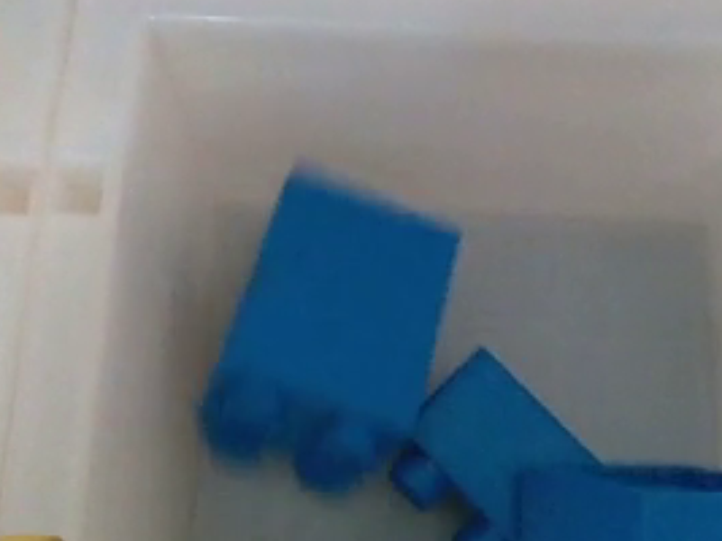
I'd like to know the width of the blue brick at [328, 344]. 3.2 cm
